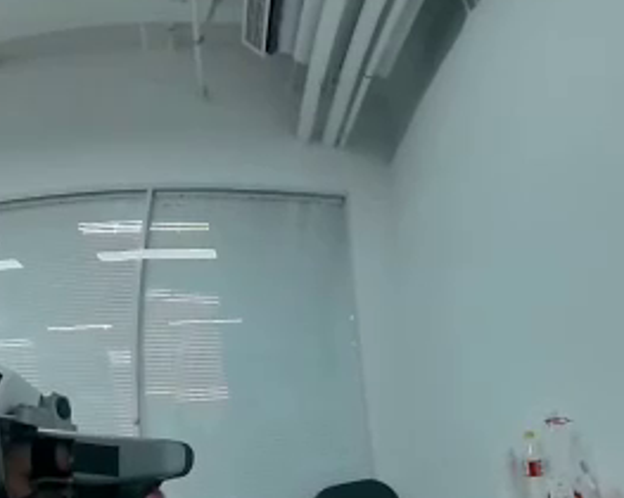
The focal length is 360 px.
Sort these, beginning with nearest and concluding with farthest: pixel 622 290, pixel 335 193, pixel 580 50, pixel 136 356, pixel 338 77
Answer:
pixel 622 290, pixel 580 50, pixel 136 356, pixel 338 77, pixel 335 193

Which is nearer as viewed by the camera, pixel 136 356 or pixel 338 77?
pixel 136 356

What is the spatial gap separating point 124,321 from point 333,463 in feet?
4.08

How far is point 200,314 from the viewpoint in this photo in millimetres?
1870

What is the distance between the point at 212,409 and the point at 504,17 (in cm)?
203.7

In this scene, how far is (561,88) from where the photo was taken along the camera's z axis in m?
0.82

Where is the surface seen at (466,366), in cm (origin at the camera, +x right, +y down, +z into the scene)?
(54.8, 42.4, 117.9)

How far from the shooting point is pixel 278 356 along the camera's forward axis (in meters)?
1.79

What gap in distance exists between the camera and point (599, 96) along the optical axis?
2.234 ft

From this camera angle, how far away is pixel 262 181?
222.9 centimetres

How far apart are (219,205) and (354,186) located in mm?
782

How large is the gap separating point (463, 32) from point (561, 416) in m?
1.62

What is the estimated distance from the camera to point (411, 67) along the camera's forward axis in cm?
211.7

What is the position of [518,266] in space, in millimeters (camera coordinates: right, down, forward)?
(597, 32, 944)

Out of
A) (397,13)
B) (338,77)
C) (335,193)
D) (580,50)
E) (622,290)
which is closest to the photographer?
(622,290)

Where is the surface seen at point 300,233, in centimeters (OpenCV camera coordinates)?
(-6.6, -8.6, 211.0)

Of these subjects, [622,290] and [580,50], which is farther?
[580,50]

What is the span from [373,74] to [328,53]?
0.839 ft

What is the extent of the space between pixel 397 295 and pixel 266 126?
4.411 feet

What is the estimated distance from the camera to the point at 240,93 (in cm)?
250.0

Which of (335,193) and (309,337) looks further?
(335,193)

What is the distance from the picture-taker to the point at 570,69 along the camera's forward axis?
0.79 metres

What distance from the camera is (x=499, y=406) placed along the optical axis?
3.107 feet
